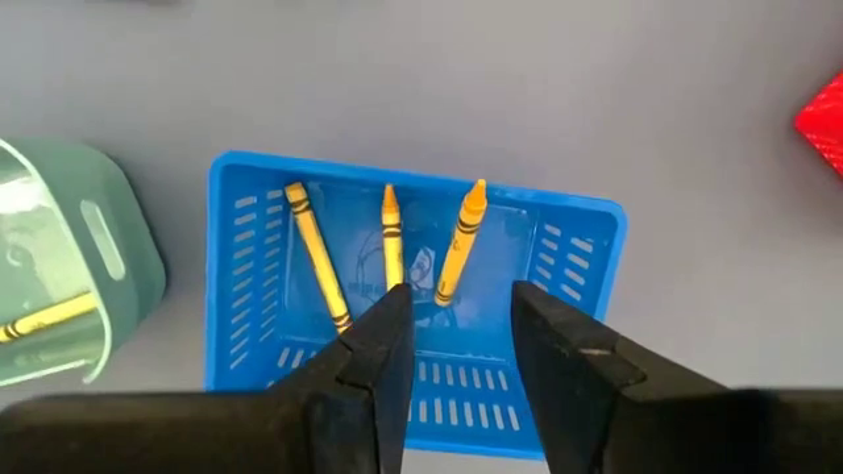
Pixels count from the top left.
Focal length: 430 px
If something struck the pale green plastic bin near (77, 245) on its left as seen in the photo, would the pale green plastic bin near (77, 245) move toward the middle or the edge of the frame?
the middle
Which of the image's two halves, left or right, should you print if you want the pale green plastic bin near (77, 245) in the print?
left
